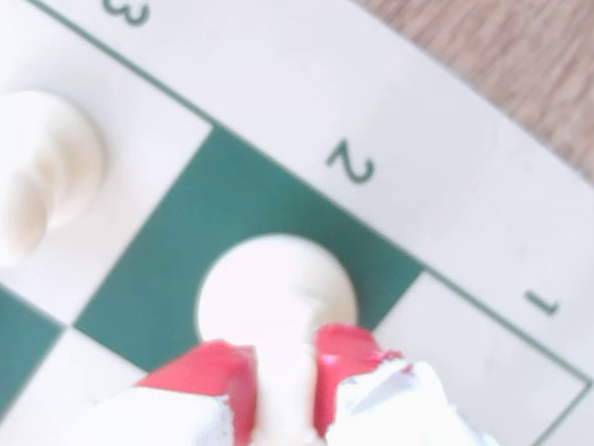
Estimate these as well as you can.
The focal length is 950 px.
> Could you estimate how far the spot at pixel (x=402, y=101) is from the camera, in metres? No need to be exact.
0.13 m
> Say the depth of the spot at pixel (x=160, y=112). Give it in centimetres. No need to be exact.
13 cm
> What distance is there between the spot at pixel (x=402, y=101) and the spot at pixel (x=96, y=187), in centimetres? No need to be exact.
4 cm
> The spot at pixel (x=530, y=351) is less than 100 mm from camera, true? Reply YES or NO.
NO
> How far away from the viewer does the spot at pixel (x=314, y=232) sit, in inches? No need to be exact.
5 in
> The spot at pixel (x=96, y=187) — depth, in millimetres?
127 mm
